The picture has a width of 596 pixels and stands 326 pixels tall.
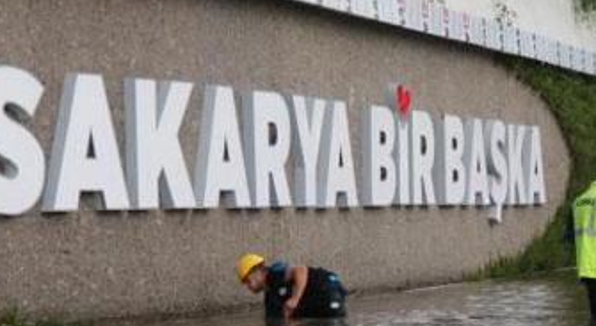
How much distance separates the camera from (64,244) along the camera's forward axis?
2082cm

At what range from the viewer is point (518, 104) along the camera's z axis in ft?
118

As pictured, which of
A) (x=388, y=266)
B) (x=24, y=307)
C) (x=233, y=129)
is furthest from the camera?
(x=388, y=266)

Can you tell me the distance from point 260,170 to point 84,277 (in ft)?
13.8

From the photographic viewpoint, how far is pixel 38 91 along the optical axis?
20.5 meters

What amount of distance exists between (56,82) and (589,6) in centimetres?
2569

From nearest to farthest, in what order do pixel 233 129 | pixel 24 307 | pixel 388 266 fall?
pixel 24 307 → pixel 233 129 → pixel 388 266

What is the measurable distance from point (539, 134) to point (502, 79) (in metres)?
2.35

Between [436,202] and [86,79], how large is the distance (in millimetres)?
11103

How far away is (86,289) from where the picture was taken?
21101 mm

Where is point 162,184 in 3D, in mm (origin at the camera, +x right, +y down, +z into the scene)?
(-1387, 219, 22684)

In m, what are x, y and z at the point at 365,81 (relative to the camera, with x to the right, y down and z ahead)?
(0.88, -1.06, 28.76)

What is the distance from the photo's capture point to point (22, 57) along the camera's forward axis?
66.9 feet

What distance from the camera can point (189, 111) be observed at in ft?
76.8

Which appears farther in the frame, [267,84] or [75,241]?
[267,84]

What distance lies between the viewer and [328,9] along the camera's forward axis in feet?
89.2

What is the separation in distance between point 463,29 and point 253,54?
8.19 m

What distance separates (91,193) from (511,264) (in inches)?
574

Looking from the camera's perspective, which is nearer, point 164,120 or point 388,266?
point 164,120

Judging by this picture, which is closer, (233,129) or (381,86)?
(233,129)

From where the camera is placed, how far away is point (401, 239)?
29827 millimetres

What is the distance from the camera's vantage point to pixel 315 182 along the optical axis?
1048 inches

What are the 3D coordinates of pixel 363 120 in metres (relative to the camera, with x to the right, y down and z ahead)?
(0.85, -0.55, 28.52)
